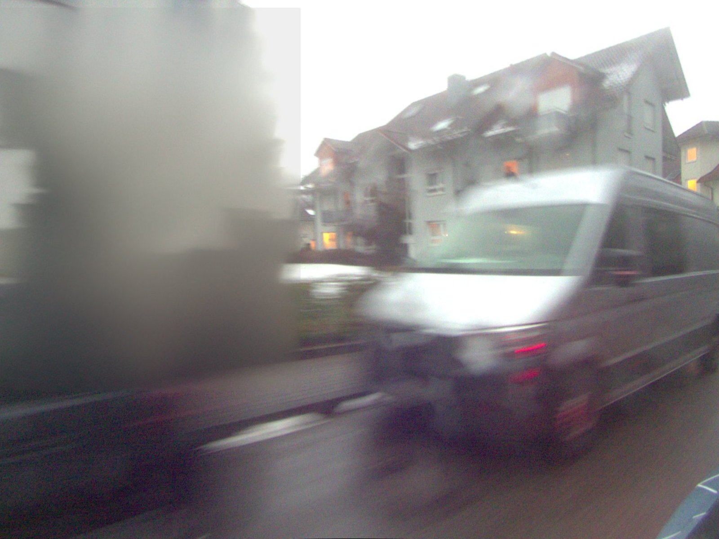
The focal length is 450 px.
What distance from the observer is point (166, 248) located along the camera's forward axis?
9728 mm

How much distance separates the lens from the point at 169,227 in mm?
9762

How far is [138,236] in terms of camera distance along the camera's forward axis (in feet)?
30.8

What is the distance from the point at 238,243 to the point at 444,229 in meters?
6.75

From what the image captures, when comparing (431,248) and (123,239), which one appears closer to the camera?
(431,248)

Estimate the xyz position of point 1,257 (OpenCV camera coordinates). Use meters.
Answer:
(-6.48, -0.21, 7.99)

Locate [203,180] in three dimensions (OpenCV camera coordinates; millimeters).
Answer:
(-3590, -1970, 10190)

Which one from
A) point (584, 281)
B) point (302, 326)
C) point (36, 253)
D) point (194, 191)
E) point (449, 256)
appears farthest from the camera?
point (194, 191)

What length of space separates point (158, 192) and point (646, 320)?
908cm

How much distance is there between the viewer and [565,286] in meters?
3.45

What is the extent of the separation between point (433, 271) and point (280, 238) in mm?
36329

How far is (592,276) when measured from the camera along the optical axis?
144 inches

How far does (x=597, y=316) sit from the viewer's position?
12.4ft

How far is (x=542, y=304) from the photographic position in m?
3.32

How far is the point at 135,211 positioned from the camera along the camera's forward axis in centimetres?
933

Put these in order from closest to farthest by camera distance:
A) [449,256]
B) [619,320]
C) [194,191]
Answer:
[619,320]
[449,256]
[194,191]

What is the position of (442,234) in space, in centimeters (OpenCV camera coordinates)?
(96, -39, 516)

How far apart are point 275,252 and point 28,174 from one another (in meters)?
9.56

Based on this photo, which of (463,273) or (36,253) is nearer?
(463,273)

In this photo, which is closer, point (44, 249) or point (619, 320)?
point (619, 320)

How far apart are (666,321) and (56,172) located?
10049 millimetres

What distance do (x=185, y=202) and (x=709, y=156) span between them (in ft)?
155

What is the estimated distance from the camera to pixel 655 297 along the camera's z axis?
4.57 metres
